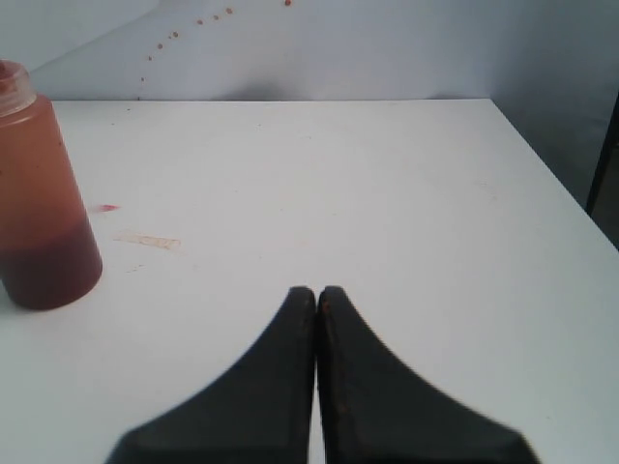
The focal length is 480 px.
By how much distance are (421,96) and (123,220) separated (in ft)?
1.526

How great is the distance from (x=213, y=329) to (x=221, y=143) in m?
0.308

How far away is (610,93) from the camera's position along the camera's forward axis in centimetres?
70.3

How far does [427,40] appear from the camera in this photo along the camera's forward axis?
0.664 m

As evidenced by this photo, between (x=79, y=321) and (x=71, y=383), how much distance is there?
2.15 inches

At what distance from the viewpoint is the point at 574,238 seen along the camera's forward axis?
1.435 feet

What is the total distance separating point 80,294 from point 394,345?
0.790ft

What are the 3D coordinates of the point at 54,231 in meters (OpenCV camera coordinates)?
(-0.180, 0.013, 0.341)

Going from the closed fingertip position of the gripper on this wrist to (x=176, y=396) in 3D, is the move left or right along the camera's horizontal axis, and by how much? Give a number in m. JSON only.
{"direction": "left", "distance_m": 0.084}

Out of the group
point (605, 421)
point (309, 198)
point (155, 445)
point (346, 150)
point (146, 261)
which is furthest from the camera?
point (346, 150)

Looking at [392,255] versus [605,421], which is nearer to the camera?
[605,421]

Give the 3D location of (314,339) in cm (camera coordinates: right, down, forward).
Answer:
(0.1, 2.6, 9.9)

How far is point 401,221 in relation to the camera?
457 mm

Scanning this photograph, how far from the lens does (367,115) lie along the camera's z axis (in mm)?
671

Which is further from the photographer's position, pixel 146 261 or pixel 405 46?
pixel 405 46

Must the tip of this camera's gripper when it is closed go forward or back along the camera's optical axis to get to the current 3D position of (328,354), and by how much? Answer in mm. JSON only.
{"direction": "back", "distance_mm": 32}

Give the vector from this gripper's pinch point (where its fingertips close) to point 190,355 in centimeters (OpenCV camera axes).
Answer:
(-8.2, 6.3, 20.6)

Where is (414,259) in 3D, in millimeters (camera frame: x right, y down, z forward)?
(91, 40, 411)

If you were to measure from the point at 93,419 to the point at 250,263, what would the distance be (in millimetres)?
163

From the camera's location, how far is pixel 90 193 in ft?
1.635

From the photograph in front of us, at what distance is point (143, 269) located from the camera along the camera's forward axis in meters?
0.399

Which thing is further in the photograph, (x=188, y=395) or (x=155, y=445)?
(x=188, y=395)

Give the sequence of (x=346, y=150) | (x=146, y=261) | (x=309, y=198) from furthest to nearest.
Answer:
(x=346, y=150) → (x=309, y=198) → (x=146, y=261)

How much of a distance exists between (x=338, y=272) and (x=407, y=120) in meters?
0.336

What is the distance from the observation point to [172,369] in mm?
316

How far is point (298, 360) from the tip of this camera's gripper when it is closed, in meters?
0.040

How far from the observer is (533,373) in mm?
315
